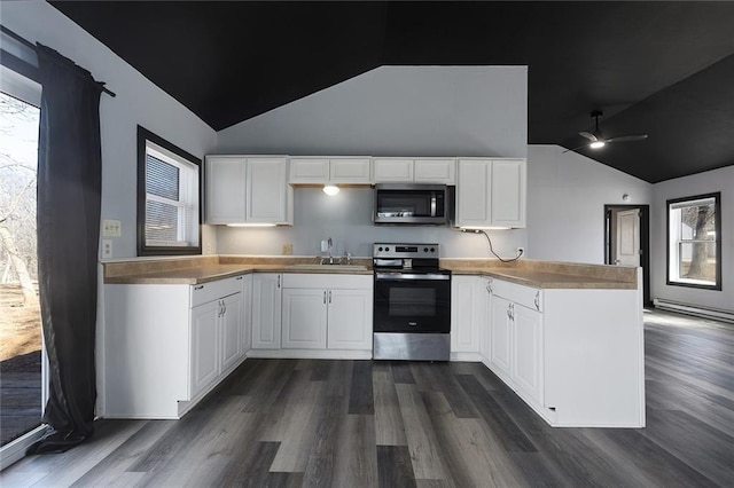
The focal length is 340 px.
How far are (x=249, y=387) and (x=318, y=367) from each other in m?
0.65

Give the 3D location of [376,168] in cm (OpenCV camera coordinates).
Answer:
(10, -78, 352)

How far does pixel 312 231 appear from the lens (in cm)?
387

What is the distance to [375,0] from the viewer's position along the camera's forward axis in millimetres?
2703

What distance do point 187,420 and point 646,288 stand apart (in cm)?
793

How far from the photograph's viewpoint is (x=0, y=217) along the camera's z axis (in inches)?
66.9

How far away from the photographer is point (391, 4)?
9.32 feet

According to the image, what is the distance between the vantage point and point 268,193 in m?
3.56

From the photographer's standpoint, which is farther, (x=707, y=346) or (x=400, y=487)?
(x=707, y=346)

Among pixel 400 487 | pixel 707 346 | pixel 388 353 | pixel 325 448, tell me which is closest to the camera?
pixel 400 487

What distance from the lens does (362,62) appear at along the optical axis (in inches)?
144

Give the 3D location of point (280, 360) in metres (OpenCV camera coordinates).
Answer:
(-0.83, 1.12, 3.28)

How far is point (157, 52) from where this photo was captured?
8.00 ft

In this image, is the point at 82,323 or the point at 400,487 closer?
the point at 400,487

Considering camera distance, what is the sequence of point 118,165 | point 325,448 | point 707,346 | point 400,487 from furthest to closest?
point 707,346 → point 118,165 → point 325,448 → point 400,487

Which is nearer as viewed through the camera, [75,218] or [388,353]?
[75,218]

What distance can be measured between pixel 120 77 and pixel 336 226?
2.25 meters

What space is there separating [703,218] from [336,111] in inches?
254

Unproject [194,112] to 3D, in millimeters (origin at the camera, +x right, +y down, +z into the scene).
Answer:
(-1702, -1295, 3359)

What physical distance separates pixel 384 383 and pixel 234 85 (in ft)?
9.84

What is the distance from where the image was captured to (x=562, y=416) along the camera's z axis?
2.12 metres

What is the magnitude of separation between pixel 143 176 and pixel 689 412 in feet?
13.8

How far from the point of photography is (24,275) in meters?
1.80
